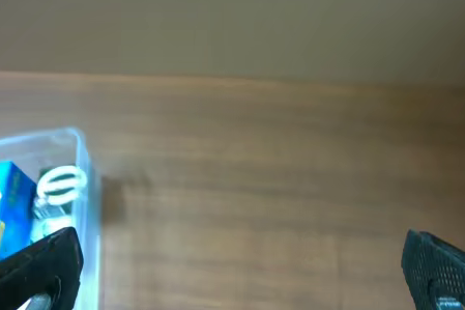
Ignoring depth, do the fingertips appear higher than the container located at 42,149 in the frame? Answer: no
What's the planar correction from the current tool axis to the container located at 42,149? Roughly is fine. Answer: left by 0.27m; down by 0.14m
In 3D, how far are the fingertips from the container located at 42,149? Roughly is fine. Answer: approx. 0.42m
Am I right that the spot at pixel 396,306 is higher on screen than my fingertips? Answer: no
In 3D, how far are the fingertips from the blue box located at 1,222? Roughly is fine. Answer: approx. 0.39m
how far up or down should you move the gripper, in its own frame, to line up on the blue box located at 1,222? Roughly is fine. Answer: down by 0.18m
